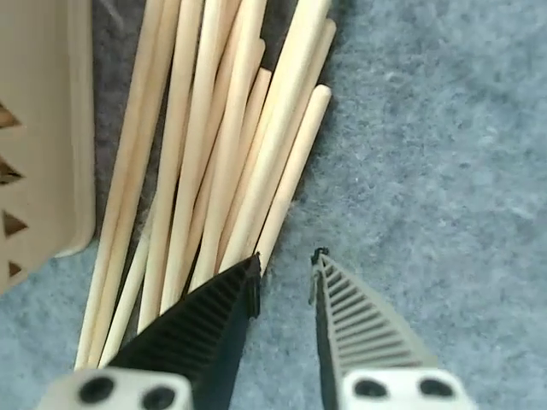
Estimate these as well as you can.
Find how much deeper pixel (x=507, y=323) is than pixel (x=355, y=298) in this image. Report lengths in centimetres.

About 2.5 centimetres.

Give the depth of pixel (x=522, y=77) relative to the camera. Report lengths in centimetres.

I'd say 10.4 centimetres.

how far away is pixel (x=522, y=77) from pixel (x=194, y=96)
Report lengths in centimetres.

About 9.2 centimetres.

Which is farther away in this picture, pixel (x=169, y=394) or pixel (x=474, y=289)?

It would be pixel (x=474, y=289).

